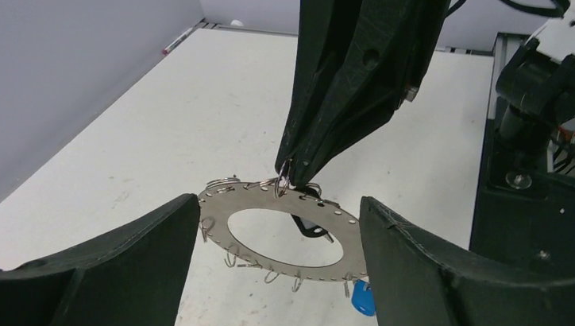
**Question:** How far does the spot at pixel (534, 0) lie from the point of view of this shot (cm)? Digits only.
**Answer:** 61.9

**Question:** How far does the spot at pixel (185, 26) lie from the point of view of this shot (cm)? Digits only.
**Answer:** 93.5

**Question:** How far does the spot at pixel (421, 195) lie from the point of view of this shot (cm)? Digits only.
**Answer:** 46.9

**Question:** How far does the spot at pixel (263, 20) lie from the point of view of this shot (cm)? Digits only.
**Answer:** 90.5

**Question:** How far does the spot at pixel (87, 268) lie from the point of view of this shot (cm)? Digits only.
**Answer:** 7.0

**Question:** How far does the spot at pixel (317, 247) lie from the point of view of this shot (cm)? Digits only.
**Answer:** 43.5

**Question:** Depth to the spot at pixel (334, 24), please. In cm, please. Digits only.
**Answer:** 17.1

**Question:** I want to know how far the spot at pixel (534, 0) is from the spot at pixel (87, 268). In cm, please. Digits only.
**Answer:** 80.4

